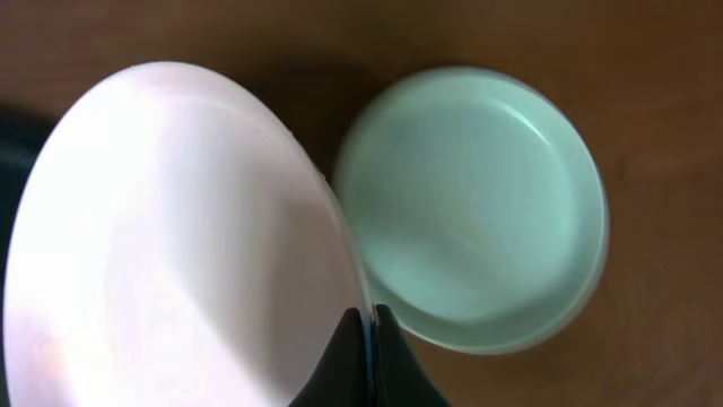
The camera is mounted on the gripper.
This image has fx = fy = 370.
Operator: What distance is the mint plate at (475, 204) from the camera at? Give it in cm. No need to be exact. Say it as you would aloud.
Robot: twenty-six centimetres
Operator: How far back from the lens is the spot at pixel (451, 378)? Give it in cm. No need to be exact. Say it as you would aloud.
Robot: twenty-four centimetres
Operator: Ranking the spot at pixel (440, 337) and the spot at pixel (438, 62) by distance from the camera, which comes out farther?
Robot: the spot at pixel (438, 62)
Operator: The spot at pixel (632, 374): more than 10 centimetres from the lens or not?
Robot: yes
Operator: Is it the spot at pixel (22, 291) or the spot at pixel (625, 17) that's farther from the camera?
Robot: the spot at pixel (625, 17)
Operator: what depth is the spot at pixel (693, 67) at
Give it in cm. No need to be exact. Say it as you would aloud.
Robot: thirty centimetres
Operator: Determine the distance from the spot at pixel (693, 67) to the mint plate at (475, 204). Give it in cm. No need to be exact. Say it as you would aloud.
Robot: twenty-three centimetres
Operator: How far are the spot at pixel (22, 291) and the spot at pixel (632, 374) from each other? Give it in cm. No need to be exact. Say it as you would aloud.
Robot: thirty-six centimetres
